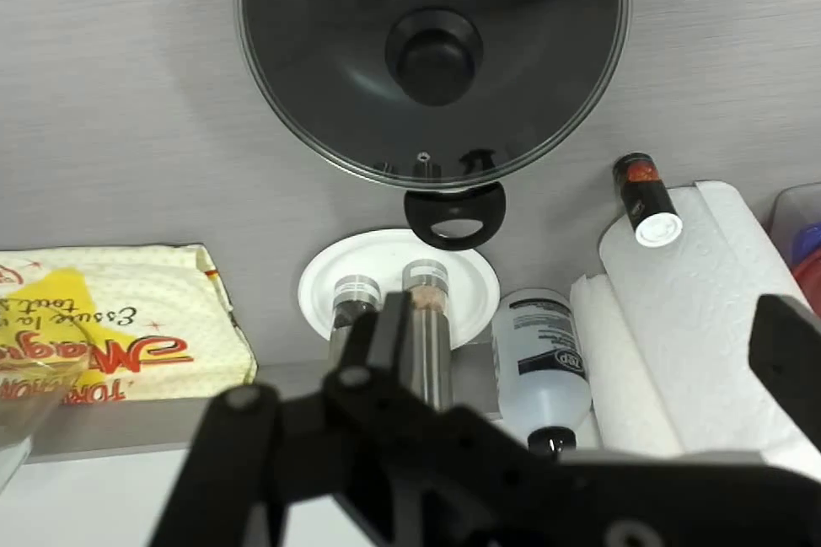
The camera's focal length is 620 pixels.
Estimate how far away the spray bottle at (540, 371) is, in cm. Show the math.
True size ≈ 9.5 cm
Opposite edges: (496, 377), (583, 367)
Size in the image = √((583 − 496)² + (377 − 367)²) = 88 px
Distance from the camera = focal length × true size / size in the image = 620 × 9.5 / 88 = 66.9 cm
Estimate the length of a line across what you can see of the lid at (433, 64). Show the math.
True size ≈ 24.5 cm
Opposite edges: (250, 64), (614, 64)
Size in the image = 614 − 250 = 364 px
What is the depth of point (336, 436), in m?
0.11
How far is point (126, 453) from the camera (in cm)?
80.0
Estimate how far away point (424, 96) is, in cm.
37.2
